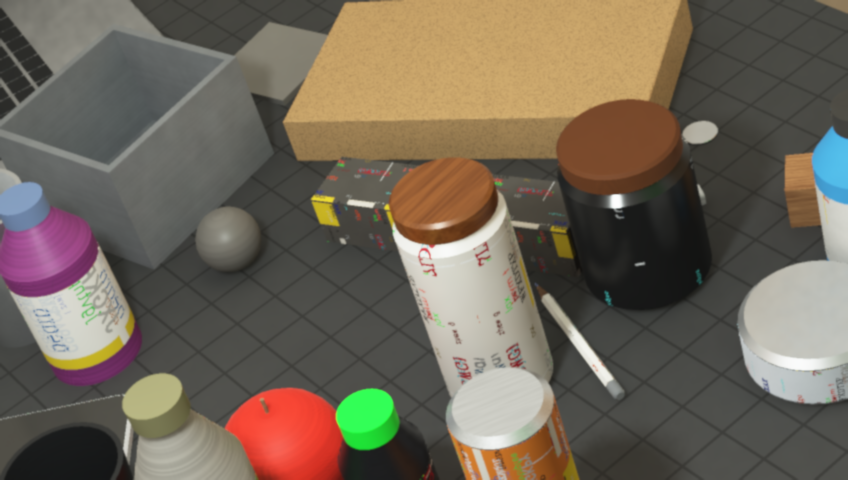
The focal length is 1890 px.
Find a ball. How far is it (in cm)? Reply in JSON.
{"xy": [228, 239], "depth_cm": 121.4}
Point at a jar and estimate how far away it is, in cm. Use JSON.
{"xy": [633, 204], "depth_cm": 105.8}
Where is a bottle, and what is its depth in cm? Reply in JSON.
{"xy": [65, 289], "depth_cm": 114.6}
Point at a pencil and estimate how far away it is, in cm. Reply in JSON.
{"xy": [581, 345], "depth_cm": 110.0}
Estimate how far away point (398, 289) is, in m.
1.188
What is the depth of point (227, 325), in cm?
120.4
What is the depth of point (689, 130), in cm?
123.0
